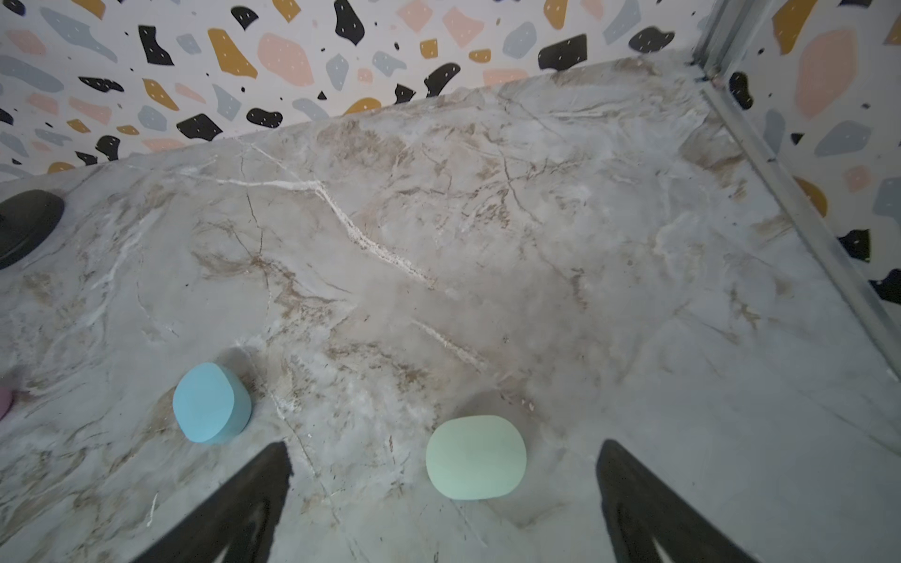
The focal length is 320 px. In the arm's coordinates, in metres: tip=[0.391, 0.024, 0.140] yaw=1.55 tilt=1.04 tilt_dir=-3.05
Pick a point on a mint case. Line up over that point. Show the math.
Mint case: pixel (476, 456)
Spot straight below the gripper: (478, 475)
Offset right in the picture ≈ 0.000 m
Offset up in the picture ≈ 0.009 m
Picture right, in the arm's axes = (cos(yaw), sin(yaw)) = (cos(1.55), sin(1.55)) = (0.021, 1.000)
Picture up, in the arm's axes = (-sin(yaw), cos(yaw)) = (-1.000, 0.021)
Move = offset right * picture right + offset up * picture up = 0.000 * (0.021, 1.000) + 0.009 * (-1.000, 0.021) = (-0.009, 0.000) m
New position = tip + move = (0.391, 0.024) + (-0.009, 0.000) = (0.382, 0.024) m
Distance to move = sqrt((-0.009)^2 + 0.000^2) = 0.009 m
Lined up already (within 0.02 m)? 0.009 < 0.02, so yes
